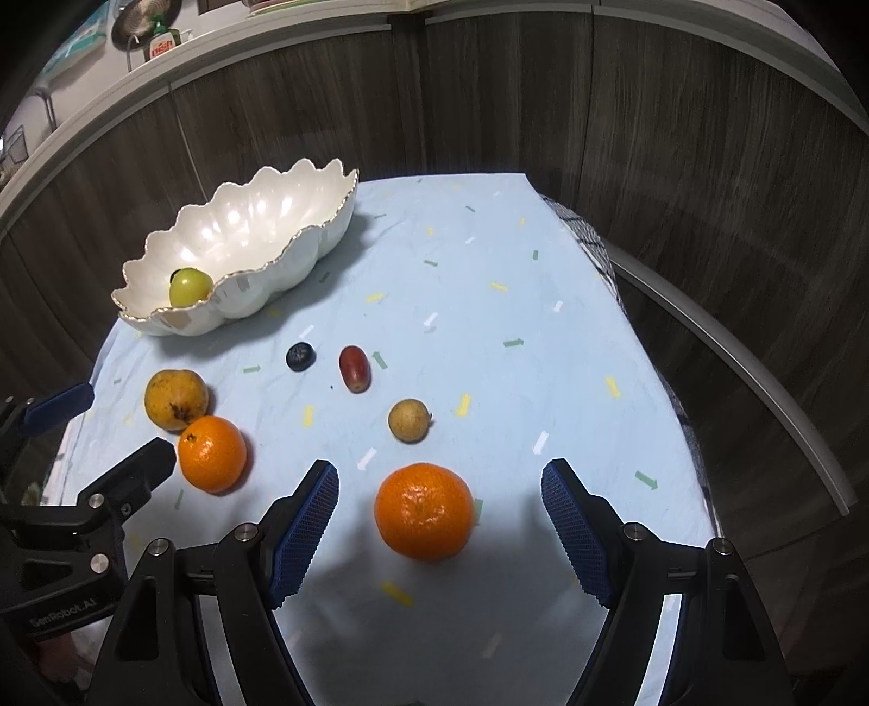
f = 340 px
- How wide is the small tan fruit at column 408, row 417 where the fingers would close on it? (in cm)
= 2
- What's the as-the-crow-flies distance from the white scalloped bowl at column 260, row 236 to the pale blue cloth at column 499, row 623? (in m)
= 0.44
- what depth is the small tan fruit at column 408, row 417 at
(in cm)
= 17
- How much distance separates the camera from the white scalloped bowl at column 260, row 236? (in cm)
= 34
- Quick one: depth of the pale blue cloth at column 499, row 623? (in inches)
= 5
